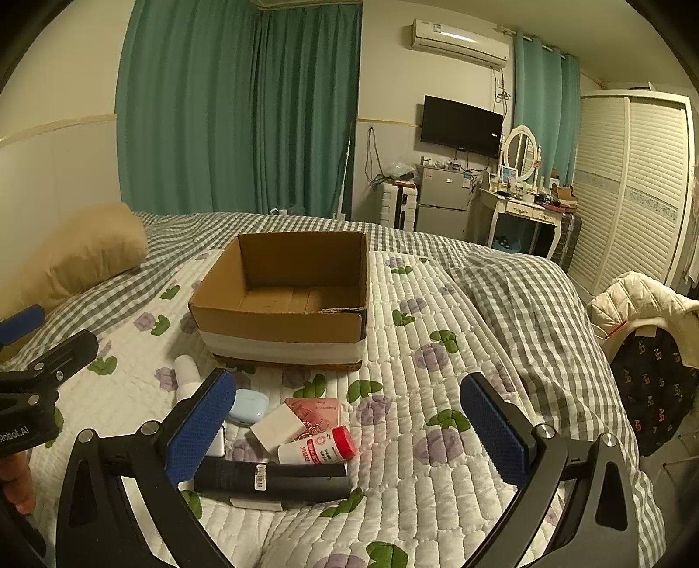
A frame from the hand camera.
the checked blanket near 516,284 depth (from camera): 13.5 inches.
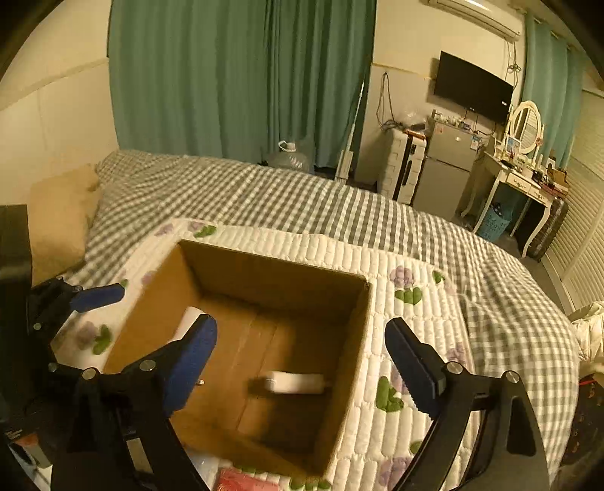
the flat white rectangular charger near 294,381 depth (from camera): 8.5 inches.
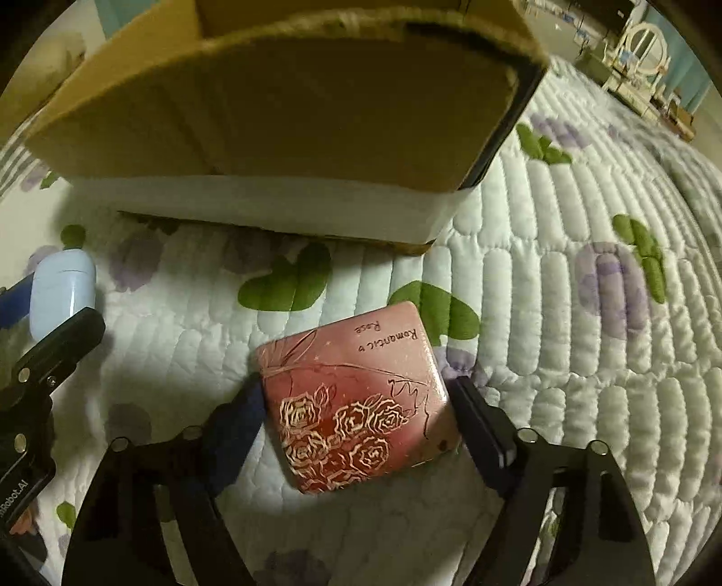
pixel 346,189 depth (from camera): 3.4 inches.
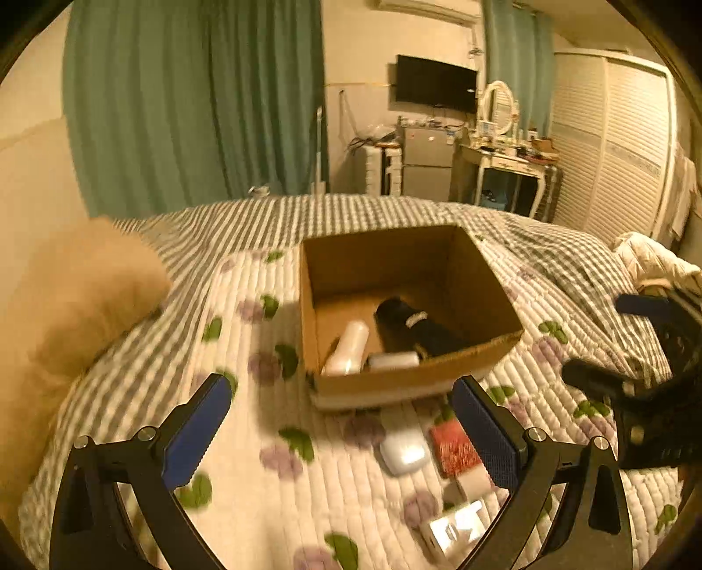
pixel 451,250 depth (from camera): 14.4 inches.
